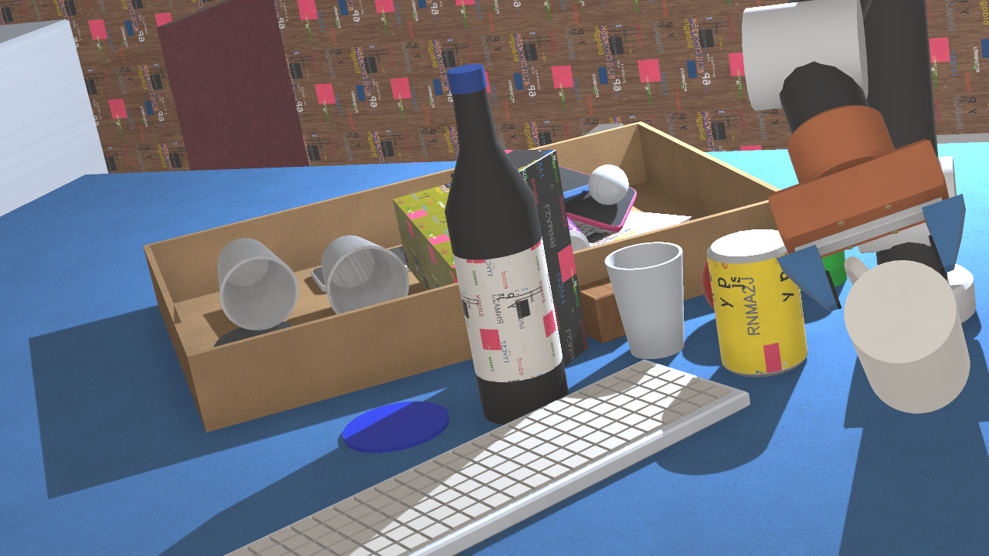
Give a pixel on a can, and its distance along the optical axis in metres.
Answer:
[756, 305], 1.407 metres

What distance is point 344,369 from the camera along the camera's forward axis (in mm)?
1553

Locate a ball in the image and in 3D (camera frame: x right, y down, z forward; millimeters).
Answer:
(608, 184), at (120, -98, 1774)

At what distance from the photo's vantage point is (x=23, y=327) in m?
1.92

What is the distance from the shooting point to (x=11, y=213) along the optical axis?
7.971ft

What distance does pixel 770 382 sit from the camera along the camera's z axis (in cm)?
141.9

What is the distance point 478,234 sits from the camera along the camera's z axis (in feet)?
4.50

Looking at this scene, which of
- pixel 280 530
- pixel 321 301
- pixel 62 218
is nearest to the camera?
pixel 280 530

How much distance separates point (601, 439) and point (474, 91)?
0.970 ft

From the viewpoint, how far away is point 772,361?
4.668 feet

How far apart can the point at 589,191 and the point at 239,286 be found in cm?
38.3

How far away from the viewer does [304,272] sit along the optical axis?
6.295 ft

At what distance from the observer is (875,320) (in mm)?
1121

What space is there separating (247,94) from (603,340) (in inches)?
116.72

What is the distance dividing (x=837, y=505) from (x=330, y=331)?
0.53 meters

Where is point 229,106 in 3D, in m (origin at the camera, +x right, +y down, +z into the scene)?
(-0.677, -0.438, 4.317)

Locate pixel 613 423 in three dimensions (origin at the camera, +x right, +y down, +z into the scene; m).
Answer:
(0.096, 0.117, 1.355)

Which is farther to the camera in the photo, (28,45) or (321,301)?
(28,45)

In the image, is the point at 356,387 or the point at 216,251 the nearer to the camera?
the point at 356,387
